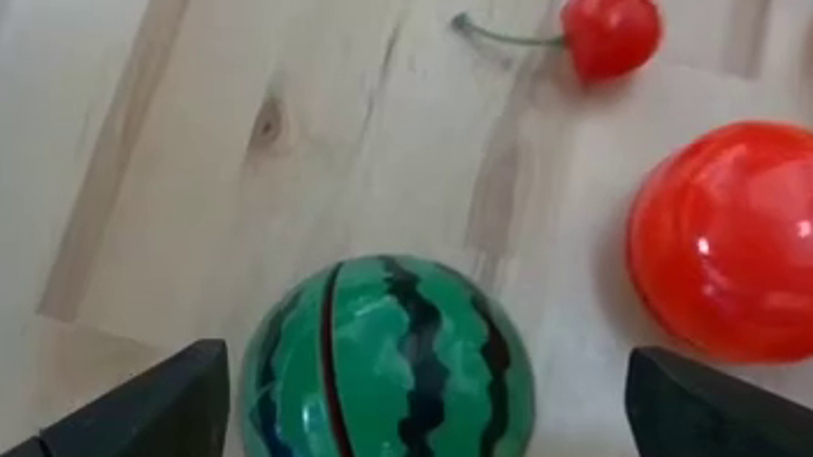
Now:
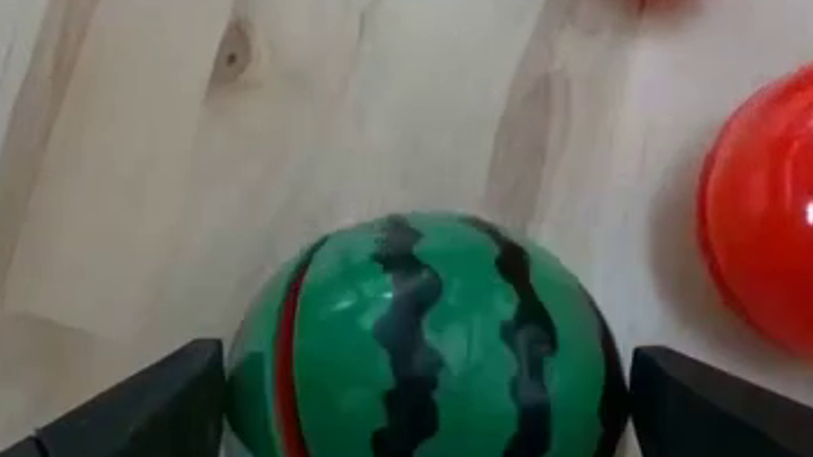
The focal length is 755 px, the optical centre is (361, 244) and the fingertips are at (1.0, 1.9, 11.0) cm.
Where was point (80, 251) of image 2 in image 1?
[141, 279]
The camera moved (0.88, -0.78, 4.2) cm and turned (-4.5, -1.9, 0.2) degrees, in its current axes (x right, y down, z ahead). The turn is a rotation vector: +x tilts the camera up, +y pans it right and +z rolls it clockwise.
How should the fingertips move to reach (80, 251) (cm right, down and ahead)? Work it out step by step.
Match in image 1: (141, 279)
Lens distortion: small
With the camera's turn undone = (141, 279) rotated by (4.5, 1.9, -0.2) degrees = (168, 220)
Disparity in x = 168 − 80 = 88 px
Pixels from centre = 168 − 361 = -193 px
Depth = (focal length × move right − pixels from centre × move ahead) ÷ disparity = (755 × 0.88 − (-193) × 4.2) ÷ 88 = (664.4 − (-810.6)) ÷ 88 = 1475 ÷ 88 = 16.8 cm
Right of the camera = (x − centre x) × depth ÷ focal length = (80 − 361) × 16.8 ÷ 755 = -6.3 cm
Down from the camera = (y − centre y) × depth ÷ focal length = (251 − 244) × 16.8 ÷ 755 = 0.2 cm
Offset = (right, down, depth) − fingertips = (-6.3, 0.2, 16.8) − (1.0, 1.9, 11.0) = (-7.3, -1.7, 5.8) cm
Is that point where the fingertips would close? no
